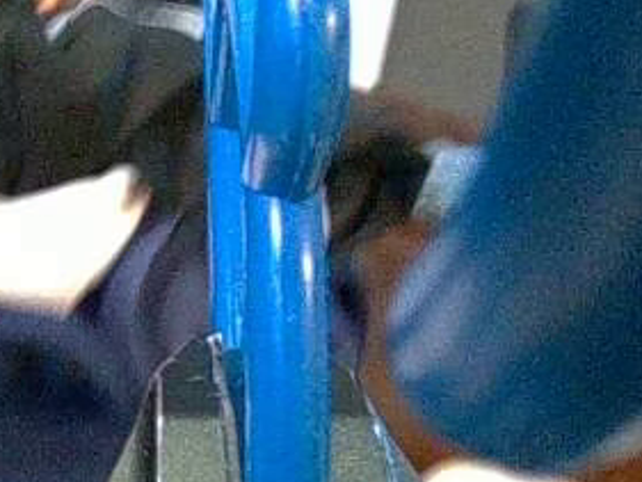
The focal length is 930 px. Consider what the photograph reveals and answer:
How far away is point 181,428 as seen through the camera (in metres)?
0.08

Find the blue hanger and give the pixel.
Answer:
(273, 158)

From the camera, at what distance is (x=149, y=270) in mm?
319

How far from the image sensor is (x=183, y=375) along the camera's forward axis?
9.0 centimetres

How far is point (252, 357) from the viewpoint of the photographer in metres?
0.07

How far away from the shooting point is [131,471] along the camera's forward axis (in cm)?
8.0

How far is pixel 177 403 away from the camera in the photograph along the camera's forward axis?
0.09m
